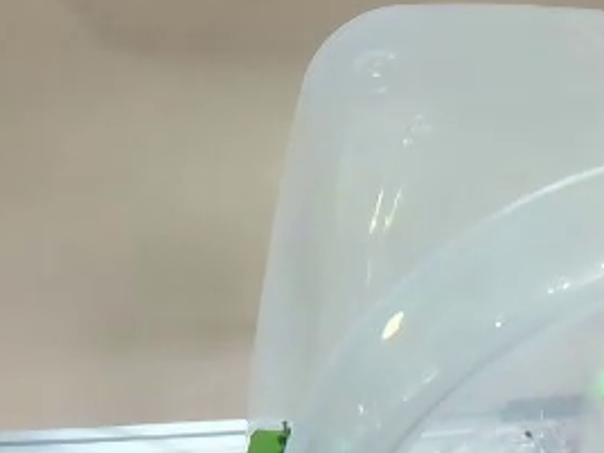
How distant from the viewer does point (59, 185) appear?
1.027 ft

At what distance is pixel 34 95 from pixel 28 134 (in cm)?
1.6

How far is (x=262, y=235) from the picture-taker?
354mm

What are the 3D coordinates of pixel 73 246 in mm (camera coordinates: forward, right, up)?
(331, -95, -8)

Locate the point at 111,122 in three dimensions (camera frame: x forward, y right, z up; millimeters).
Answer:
(304, -72, 40)

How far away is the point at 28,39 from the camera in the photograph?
0.276 m

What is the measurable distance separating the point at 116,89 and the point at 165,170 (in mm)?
42

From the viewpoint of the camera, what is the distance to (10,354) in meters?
0.353

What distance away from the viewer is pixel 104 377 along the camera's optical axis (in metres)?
0.376

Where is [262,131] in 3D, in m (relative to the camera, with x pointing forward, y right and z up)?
(0.325, -0.015, 0.038)

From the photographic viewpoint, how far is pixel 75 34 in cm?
28.1

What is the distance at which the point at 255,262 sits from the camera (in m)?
0.362

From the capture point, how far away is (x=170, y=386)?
1.281ft

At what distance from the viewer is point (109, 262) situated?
0.341 meters
